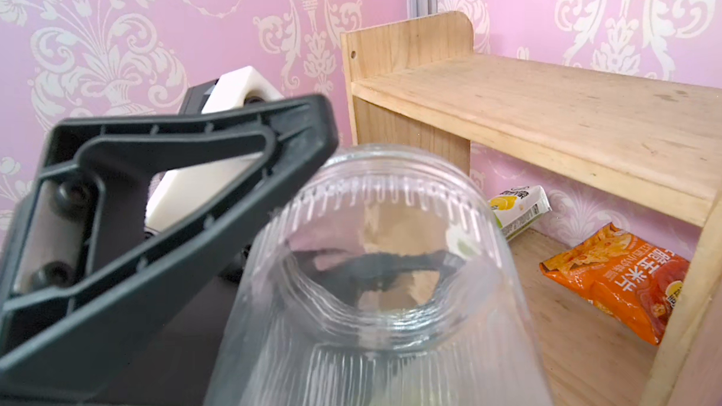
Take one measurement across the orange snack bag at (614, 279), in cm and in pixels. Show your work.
Real span ≈ 9.0 cm
Edges: (597, 307), (641, 239)
Span in pixels = √((641 - 597)² + (307 - 239)²) = 81 px
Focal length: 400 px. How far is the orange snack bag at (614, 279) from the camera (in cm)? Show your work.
Distance from the camera = focal length × real span / span in pixels = 400 × 9.0 / 81 = 44.4 cm
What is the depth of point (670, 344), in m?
0.236
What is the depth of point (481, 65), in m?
0.489
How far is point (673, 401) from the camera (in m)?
0.260
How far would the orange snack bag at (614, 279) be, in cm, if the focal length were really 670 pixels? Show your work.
Distance from the camera = focal length × real span / span in pixels = 670 × 9.0 / 81 = 74.4 cm
